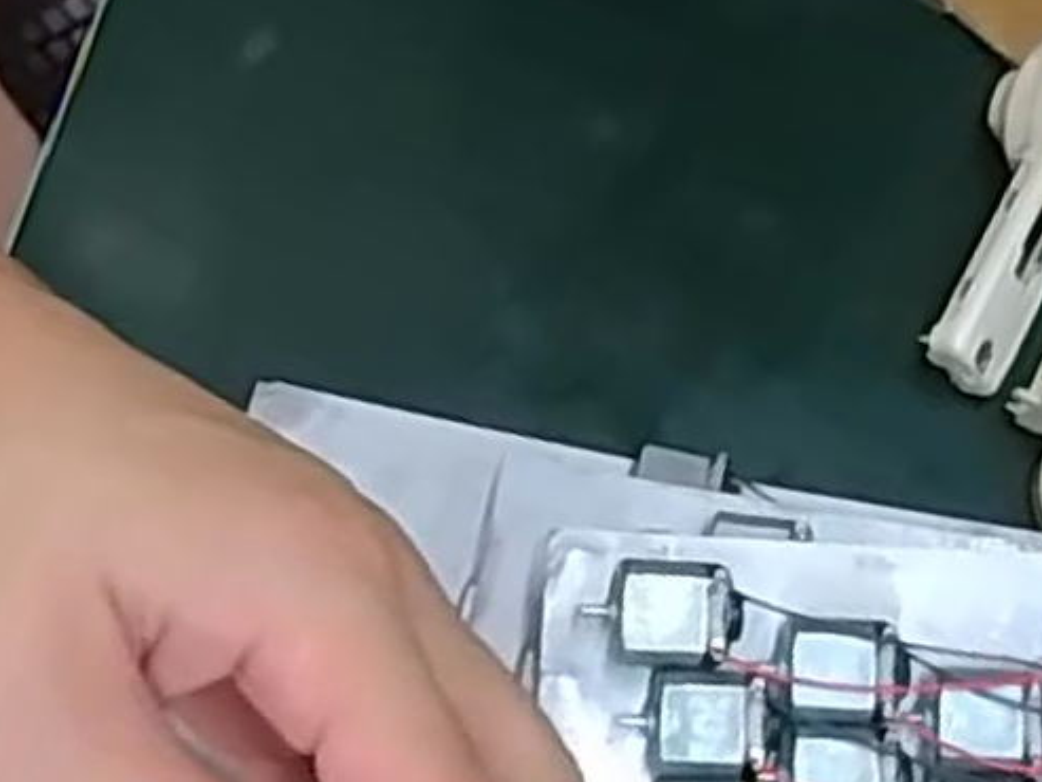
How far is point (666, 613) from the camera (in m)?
0.270
